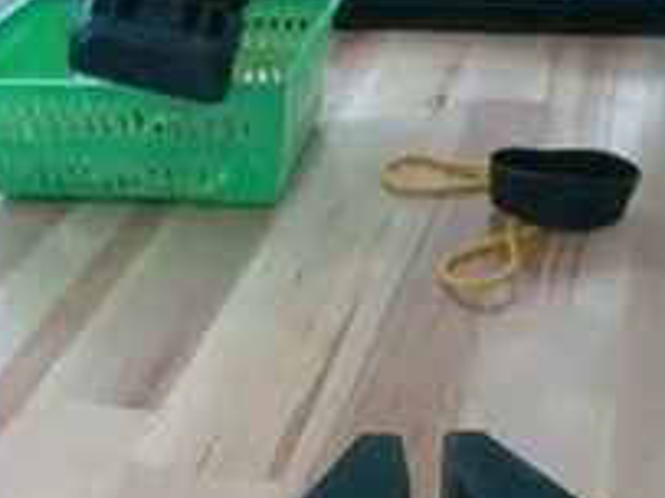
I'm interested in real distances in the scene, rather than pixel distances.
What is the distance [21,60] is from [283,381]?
0.240 metres

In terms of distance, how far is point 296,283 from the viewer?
1.234 feet

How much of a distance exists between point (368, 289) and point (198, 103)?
3.83 inches

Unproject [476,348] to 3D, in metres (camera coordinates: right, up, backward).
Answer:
(0.046, -0.032, -0.335)

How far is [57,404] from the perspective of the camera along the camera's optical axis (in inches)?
12.82

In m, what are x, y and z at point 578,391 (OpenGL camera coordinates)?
(0.073, -0.043, -0.314)

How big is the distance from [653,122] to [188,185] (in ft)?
0.670

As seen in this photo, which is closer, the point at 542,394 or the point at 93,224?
the point at 542,394

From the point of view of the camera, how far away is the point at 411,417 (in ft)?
1.013

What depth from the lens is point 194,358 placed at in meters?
0.341

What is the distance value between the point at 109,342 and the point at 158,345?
1.8 cm

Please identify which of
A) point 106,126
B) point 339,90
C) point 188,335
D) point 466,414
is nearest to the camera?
point 466,414

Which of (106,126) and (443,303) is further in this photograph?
(106,126)

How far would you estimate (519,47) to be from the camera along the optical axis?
0.556 m

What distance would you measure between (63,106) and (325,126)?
129 mm

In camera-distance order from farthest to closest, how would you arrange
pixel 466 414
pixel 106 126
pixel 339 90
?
pixel 339 90
pixel 106 126
pixel 466 414

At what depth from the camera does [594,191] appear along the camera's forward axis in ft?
1.256

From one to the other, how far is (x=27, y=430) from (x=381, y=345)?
112 mm

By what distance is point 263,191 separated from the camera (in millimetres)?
420

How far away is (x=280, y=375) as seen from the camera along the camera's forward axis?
0.331 metres

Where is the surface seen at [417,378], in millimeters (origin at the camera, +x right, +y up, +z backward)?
(26, -40, -324)

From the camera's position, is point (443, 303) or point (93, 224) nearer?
point (443, 303)

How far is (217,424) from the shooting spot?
312 mm
